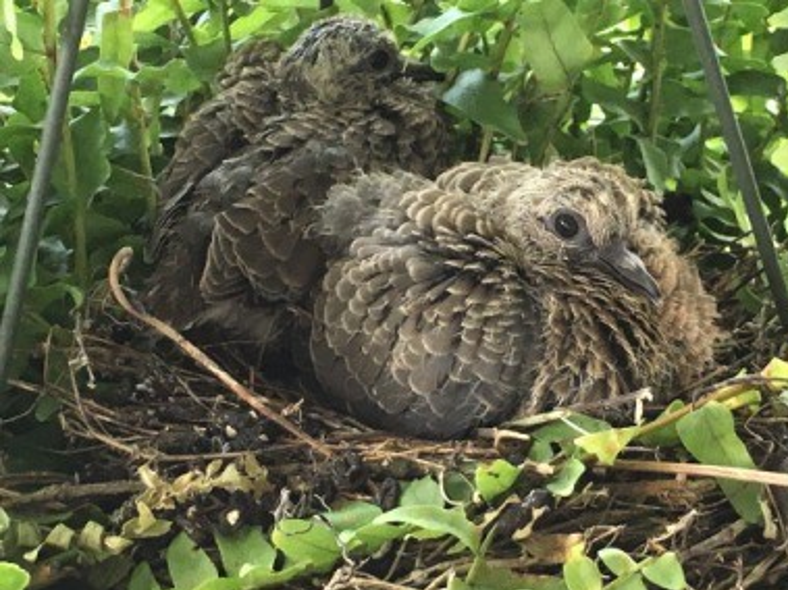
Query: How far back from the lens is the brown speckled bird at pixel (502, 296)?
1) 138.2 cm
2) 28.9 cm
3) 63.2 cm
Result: 3
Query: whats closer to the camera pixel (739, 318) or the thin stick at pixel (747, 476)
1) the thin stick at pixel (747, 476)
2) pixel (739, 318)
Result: 1
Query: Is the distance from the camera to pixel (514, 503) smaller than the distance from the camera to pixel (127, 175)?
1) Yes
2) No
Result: 1
